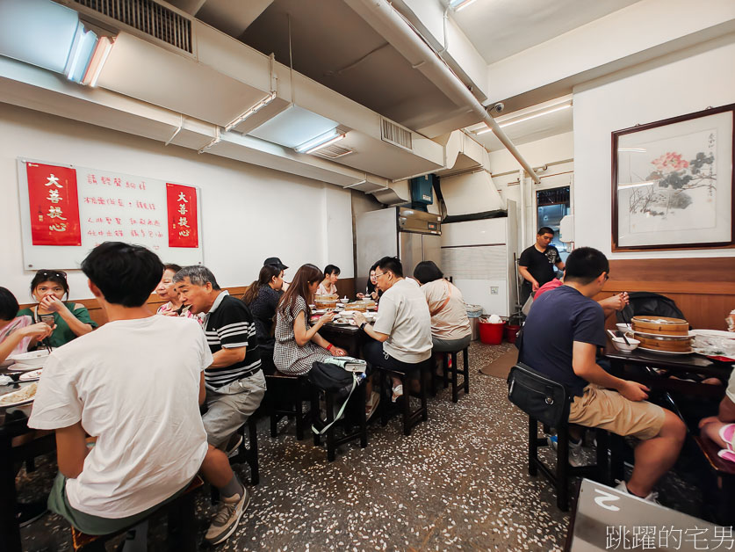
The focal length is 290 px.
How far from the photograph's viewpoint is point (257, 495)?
5.80 ft

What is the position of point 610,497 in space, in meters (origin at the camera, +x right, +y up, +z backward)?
(1.02, -0.93, -1.22)

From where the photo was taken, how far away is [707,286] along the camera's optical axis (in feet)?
8.07

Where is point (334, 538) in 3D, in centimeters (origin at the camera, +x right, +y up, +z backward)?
(-17, -133, -148)

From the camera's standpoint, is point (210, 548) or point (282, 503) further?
point (282, 503)

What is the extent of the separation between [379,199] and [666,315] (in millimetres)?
4392

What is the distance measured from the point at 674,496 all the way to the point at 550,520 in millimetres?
776

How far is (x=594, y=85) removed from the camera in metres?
2.96

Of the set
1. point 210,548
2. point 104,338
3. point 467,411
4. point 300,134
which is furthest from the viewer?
point 300,134

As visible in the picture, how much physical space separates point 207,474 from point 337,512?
731mm

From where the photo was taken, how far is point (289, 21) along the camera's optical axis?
8.34 ft

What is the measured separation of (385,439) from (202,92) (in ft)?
10.4

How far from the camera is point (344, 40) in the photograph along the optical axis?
110 inches

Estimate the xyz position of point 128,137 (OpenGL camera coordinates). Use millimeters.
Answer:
(-2562, 1484, -3129)

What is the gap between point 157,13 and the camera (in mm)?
1889

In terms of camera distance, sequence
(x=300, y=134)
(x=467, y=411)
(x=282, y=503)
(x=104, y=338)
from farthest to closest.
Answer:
(x=300, y=134), (x=467, y=411), (x=282, y=503), (x=104, y=338)

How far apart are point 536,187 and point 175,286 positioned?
20.7 ft

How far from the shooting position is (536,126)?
4.88 m

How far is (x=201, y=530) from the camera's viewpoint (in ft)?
5.05

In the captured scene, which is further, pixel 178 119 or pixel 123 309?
pixel 178 119

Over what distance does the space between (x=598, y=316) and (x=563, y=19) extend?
3042 mm

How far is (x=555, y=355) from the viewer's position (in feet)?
5.05

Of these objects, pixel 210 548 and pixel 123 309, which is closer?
pixel 123 309
